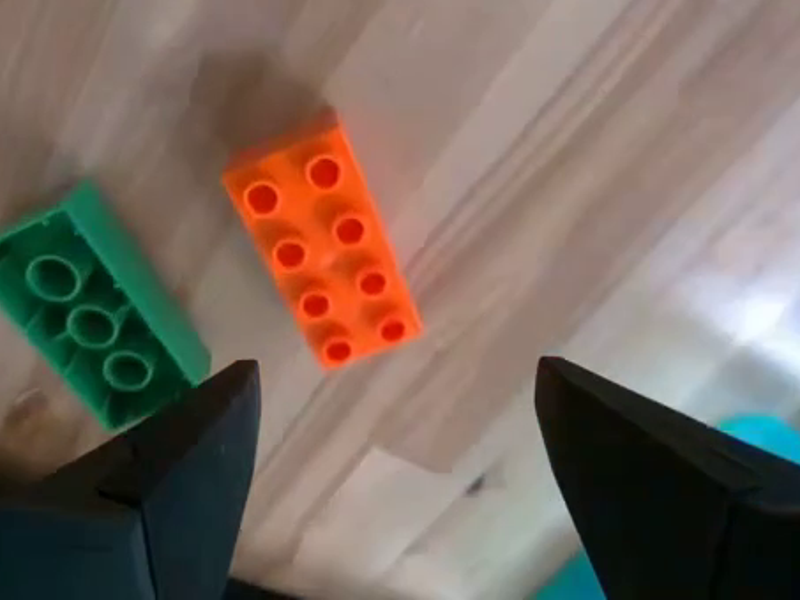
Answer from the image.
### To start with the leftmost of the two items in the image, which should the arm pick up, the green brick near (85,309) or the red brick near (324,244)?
the green brick

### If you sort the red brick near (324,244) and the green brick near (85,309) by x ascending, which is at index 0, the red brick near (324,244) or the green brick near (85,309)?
the green brick

